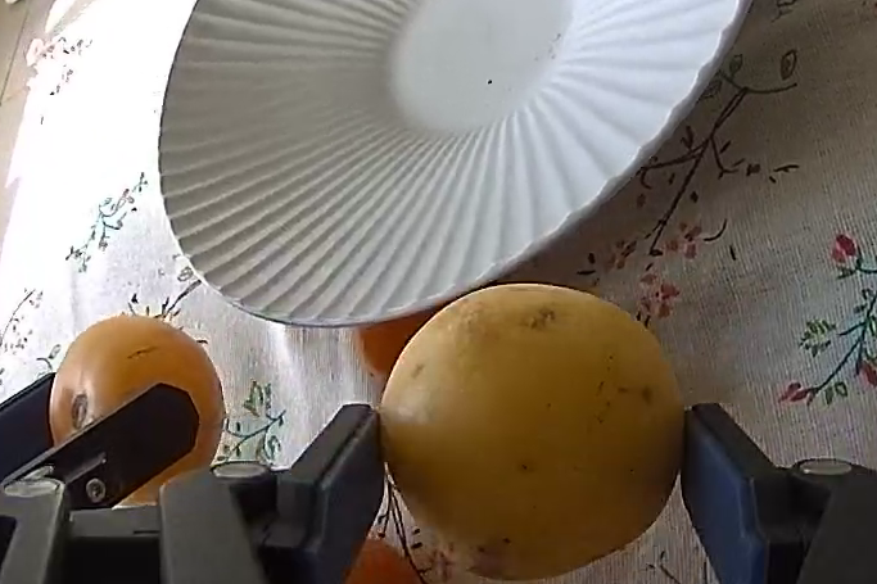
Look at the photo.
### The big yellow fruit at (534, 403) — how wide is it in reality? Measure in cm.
4.5

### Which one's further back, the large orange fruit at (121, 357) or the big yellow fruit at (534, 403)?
large orange fruit

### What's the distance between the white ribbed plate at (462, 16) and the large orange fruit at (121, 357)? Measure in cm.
15.0

